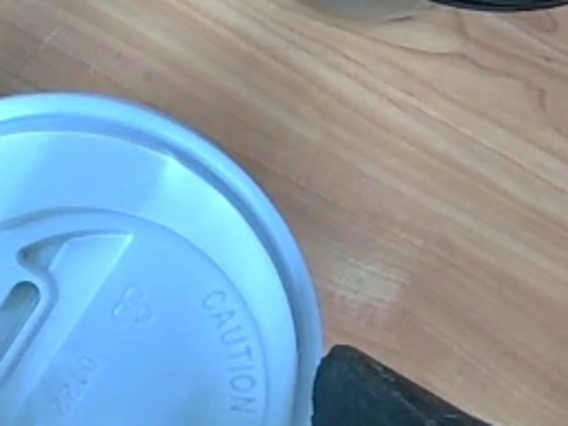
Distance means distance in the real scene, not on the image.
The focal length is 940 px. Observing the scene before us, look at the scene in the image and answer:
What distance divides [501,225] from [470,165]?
0.018 metres

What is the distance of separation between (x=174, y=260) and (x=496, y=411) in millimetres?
151

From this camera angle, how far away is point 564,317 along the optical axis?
271 mm

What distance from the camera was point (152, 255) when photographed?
0.144m

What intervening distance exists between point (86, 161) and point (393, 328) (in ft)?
0.467

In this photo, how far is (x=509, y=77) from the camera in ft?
0.873

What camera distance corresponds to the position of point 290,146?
0.256 metres

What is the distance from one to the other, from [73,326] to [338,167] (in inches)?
5.05

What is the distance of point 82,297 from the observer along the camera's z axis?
142 mm

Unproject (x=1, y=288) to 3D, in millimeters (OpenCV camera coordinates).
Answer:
(-43, 12, 139)

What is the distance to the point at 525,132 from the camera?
0.267 meters

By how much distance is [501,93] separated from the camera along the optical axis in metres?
0.266

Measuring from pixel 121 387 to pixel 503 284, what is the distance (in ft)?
0.487

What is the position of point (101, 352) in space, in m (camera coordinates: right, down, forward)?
(-0.028, 0.022, 0.143)

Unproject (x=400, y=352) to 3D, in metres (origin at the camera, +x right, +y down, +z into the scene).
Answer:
(0.030, 0.038, 0.263)

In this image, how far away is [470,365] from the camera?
0.267 metres

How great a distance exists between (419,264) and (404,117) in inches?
1.54

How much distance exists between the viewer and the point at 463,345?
10.50 inches
